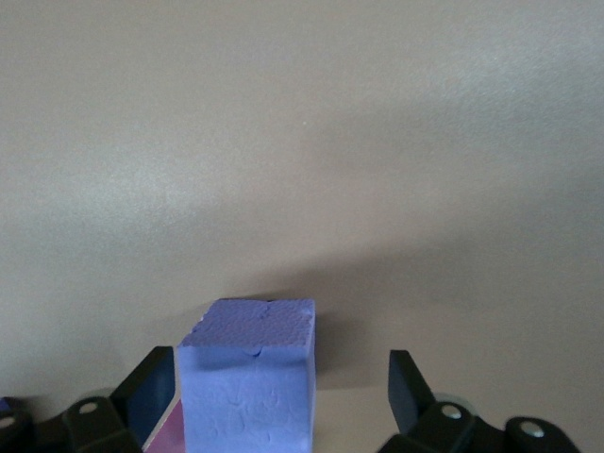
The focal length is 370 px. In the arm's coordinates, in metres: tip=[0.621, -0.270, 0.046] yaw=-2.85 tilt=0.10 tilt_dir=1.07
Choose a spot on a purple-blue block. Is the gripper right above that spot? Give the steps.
Purple-blue block: pixel (246, 360)
Going straight down, the gripper lands at: (282, 368)
Offset right in the picture ~ -0.015 m
Offset up in the picture ~ 0.006 m
Picture right, in the arm's axes = (cos(yaw), sin(yaw)) = (cos(-2.85), sin(-2.85)) = (-0.958, -0.287)
Picture up, in the arm's axes = (-sin(yaw), cos(yaw)) = (0.287, -0.958)
Move = offset right * picture right + offset up * picture up = -0.015 * (-0.958, -0.287) + 0.006 * (0.287, -0.958) = (0.016, -0.001) m
Goal = tip + move = (0.621, -0.270) + (0.016, -0.001) = (0.637, -0.271) m
Length of the move = sqrt(0.016**2 + (-0.001)**2) = 0.016 m
Lined up (within 0.02 m)? 0.016 < 0.02, so yes
